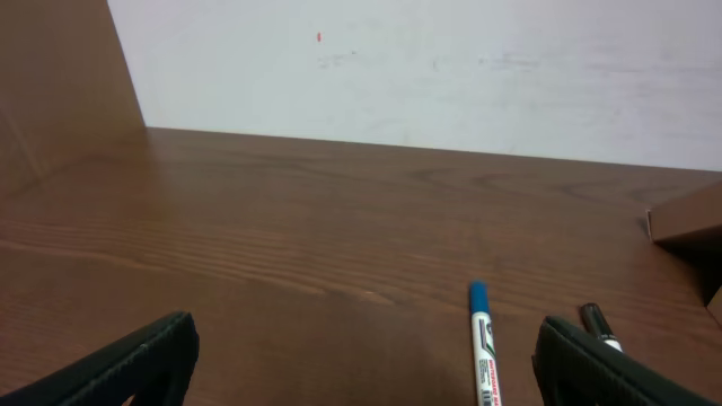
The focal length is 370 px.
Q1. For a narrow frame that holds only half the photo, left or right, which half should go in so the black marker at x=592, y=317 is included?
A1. right

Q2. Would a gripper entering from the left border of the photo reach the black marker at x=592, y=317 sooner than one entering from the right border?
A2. no

